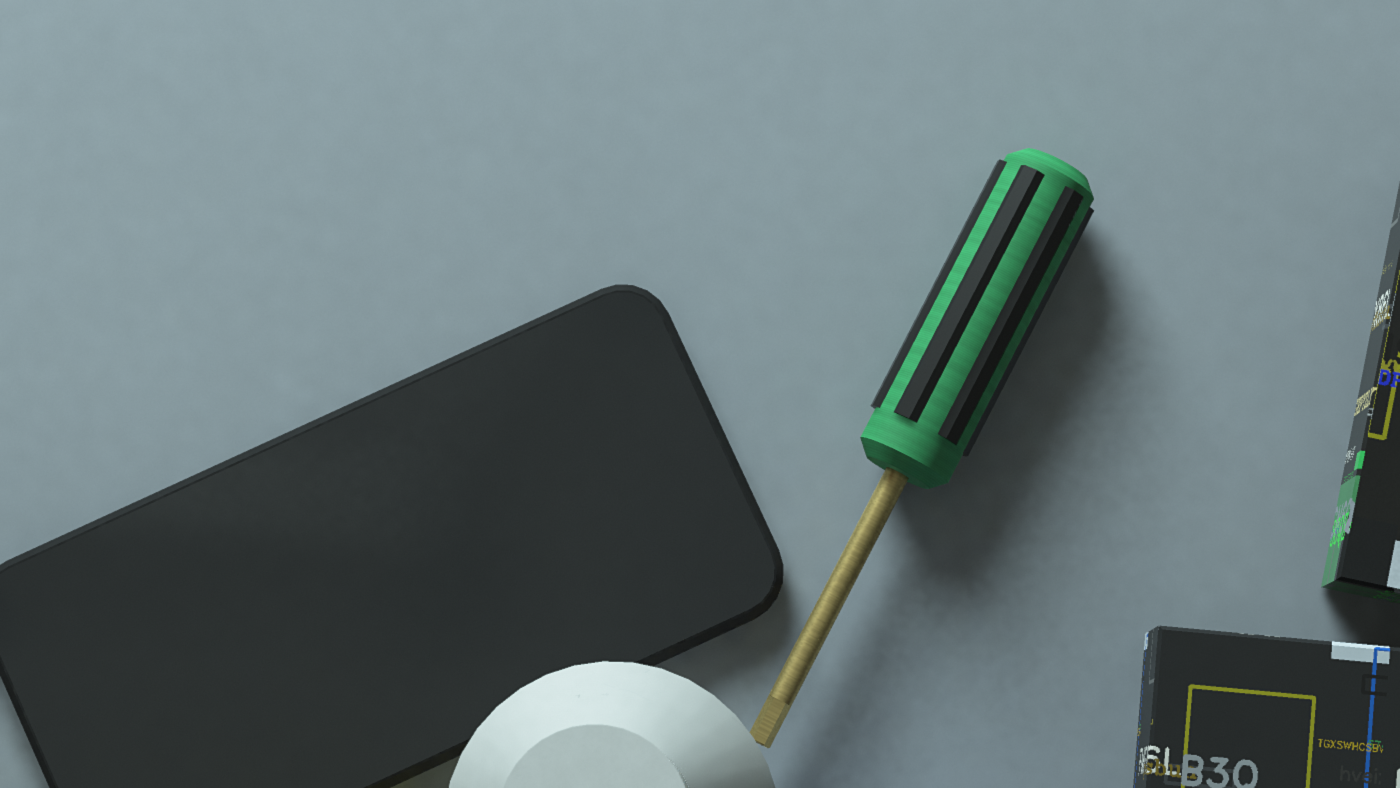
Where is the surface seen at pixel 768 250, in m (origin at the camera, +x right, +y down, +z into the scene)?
(0.015, -0.031, 0.858)

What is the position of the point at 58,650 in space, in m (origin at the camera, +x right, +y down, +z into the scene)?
(-0.135, 0.054, 0.840)

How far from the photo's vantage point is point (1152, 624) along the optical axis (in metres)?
0.847

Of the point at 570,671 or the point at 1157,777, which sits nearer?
the point at 570,671

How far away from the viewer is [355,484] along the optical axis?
84.4 centimetres

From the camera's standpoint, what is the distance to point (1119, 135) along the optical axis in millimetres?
860

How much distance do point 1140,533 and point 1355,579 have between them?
4.9cm

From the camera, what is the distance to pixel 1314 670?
81.8 cm

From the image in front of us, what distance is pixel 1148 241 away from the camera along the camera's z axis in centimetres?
85.7

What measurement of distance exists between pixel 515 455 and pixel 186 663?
0.082 metres

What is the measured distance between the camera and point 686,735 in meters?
0.682

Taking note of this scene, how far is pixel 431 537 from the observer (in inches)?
33.17

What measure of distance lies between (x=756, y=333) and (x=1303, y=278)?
0.387 feet

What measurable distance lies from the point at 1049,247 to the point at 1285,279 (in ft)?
0.185

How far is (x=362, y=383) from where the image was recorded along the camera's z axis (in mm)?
855

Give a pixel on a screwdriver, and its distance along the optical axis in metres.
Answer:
(952, 366), 0.833 metres
